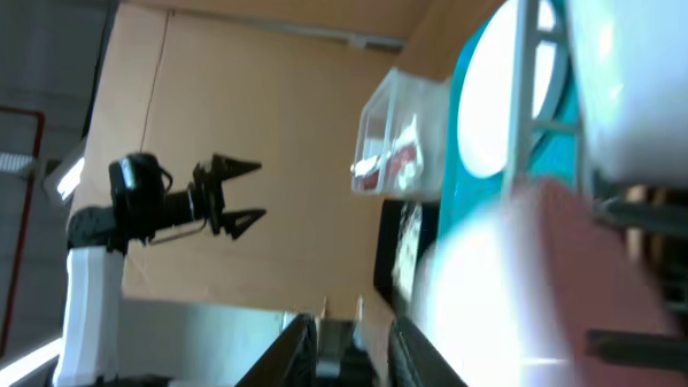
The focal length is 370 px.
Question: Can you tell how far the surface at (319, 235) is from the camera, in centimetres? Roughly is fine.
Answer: Roughly 116 cm from the viewpoint.

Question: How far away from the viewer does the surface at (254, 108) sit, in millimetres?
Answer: 1145 mm from the camera.

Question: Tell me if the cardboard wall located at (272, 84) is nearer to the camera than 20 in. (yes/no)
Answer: No.

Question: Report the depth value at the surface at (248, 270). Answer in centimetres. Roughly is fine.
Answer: 113 cm from the camera.

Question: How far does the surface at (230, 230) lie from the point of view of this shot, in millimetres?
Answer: Depth: 641 mm.

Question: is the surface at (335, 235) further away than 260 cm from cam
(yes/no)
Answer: No.

